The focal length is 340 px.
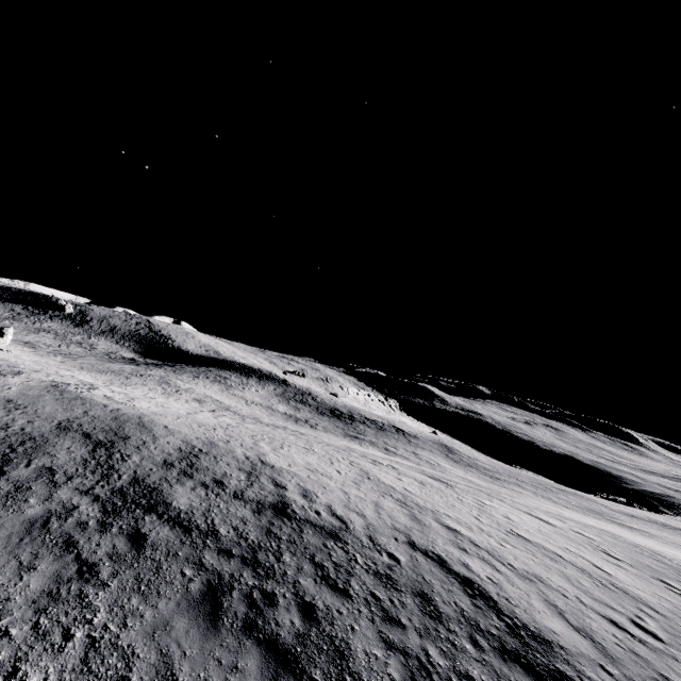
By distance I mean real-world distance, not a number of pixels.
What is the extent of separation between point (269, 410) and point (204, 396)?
1305cm

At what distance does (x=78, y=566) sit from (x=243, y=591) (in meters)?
3.19

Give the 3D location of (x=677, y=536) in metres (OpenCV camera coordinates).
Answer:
(41.54, 24.22, 42.00)

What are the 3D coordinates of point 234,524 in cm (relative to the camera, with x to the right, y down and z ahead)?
(-284, 493, 915)

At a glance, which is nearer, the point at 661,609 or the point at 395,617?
the point at 395,617

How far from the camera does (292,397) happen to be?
7394 cm

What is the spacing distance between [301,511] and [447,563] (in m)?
4.68

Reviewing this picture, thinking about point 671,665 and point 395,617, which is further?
point 671,665

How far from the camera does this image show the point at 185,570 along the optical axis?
23.6 ft

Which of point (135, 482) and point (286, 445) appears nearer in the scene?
point (135, 482)

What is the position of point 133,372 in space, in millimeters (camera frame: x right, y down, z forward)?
(-27655, 4337, 45500)

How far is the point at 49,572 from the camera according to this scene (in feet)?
20.5

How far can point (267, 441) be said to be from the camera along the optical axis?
18.7 meters

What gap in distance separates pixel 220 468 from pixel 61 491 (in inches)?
183

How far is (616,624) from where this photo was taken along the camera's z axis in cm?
973

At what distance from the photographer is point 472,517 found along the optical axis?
1529 centimetres

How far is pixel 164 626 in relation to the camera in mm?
5922

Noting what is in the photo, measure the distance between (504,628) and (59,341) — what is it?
306 ft

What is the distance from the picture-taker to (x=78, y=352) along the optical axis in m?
66.8

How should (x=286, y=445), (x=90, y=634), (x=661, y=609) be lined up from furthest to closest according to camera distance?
1. (x=286, y=445)
2. (x=661, y=609)
3. (x=90, y=634)

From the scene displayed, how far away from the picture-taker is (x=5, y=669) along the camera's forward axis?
4672 mm

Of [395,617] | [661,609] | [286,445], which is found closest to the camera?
[395,617]

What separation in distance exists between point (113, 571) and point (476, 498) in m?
18.2
